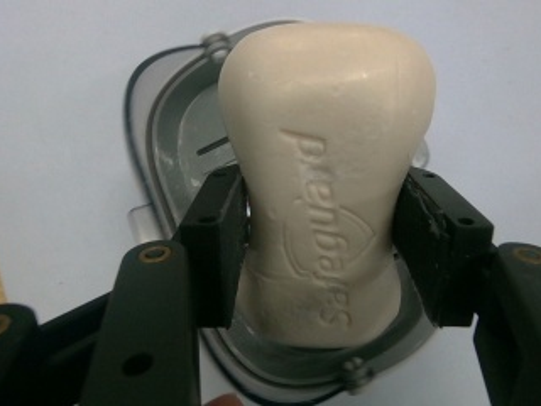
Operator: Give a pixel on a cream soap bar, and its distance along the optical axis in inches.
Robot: x=328, y=170, 3.5 in
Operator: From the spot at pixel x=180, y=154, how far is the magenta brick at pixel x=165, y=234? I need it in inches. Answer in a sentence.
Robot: No magenta brick in view, so I can't say.
